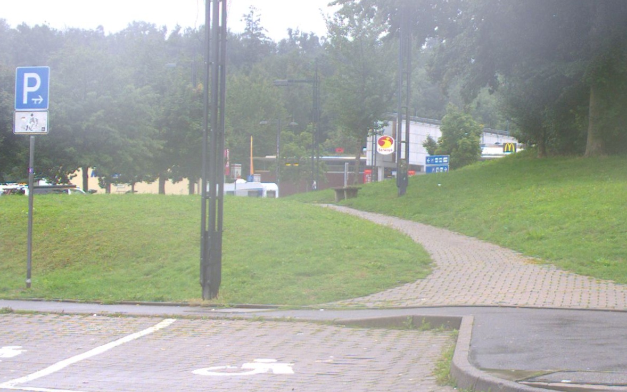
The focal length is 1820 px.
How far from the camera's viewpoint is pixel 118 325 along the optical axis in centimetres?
2060

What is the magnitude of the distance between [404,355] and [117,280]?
9734mm

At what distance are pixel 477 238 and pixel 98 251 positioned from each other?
7557mm

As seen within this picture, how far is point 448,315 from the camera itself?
757 inches

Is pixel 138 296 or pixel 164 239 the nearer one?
pixel 138 296

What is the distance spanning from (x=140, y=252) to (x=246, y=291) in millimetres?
4022

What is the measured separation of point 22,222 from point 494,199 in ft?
40.6

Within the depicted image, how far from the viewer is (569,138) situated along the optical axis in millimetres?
50047

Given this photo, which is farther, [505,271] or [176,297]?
[505,271]

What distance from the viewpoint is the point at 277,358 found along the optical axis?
16.6 meters

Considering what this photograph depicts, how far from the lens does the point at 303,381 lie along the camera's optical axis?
14976 millimetres

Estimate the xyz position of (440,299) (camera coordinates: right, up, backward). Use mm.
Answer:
(1563, -1255, -22362)

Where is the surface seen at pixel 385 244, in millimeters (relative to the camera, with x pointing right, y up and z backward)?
(1066, -708, -26943)

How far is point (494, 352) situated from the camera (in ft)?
50.3

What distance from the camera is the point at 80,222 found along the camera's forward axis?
29.9 meters

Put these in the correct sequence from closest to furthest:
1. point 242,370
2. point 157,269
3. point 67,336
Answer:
point 242,370 → point 67,336 → point 157,269

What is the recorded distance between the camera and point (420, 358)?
1649 cm

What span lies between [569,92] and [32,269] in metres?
25.5

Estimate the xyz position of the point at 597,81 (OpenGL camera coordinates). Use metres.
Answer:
(7.34, 2.94, -46.89)

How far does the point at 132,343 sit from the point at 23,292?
7.09m

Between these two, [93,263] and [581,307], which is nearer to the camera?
[581,307]

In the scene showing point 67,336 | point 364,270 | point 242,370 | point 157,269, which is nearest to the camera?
point 242,370

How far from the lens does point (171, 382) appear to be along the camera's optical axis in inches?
596
